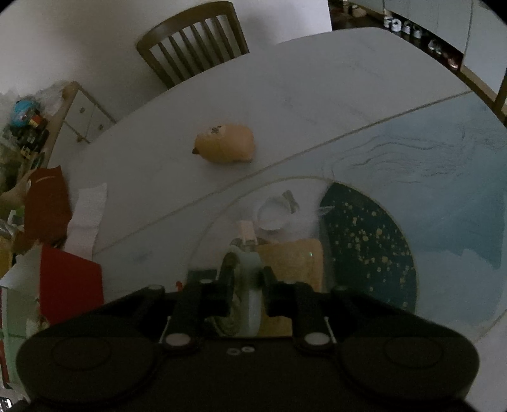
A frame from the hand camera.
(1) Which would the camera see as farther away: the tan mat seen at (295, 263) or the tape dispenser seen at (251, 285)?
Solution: the tan mat
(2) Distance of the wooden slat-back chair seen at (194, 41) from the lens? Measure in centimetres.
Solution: 77.7 centimetres
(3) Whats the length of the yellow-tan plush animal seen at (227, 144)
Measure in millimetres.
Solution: 72 millimetres
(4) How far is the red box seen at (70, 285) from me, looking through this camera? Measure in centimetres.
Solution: 22.0 centimetres
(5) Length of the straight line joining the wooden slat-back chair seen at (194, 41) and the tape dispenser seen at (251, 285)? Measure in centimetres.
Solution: 104.1 centimetres
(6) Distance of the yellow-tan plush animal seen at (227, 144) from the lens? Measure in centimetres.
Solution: 24.8 centimetres
